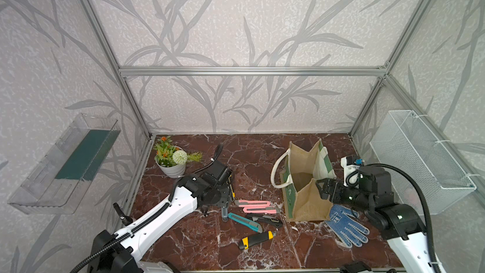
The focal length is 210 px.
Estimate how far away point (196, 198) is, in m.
0.53
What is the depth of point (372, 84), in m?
1.04
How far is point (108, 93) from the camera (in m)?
0.92
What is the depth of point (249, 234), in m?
0.87
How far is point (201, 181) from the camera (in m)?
0.56
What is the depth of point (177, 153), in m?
0.94
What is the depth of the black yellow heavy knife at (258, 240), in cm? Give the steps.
Edges: (240, 245), (276, 234)
Actual size ≈ 15.0 cm
Apparent size = √((276 - 240)² + (245 - 234)²) = 38 px
Distance = focal length · actual size / apparent size = 210 · 15.0 / 38 = 82.9 cm
